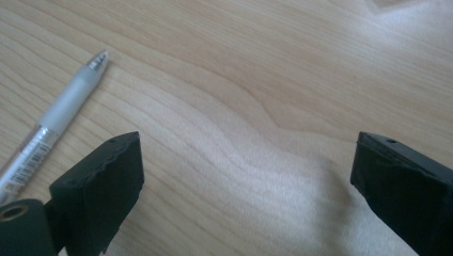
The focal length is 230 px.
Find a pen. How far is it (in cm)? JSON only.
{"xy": [59, 114], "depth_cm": 11.6}
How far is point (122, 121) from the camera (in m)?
0.123
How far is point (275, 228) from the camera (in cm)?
9.8
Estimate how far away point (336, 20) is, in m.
0.150
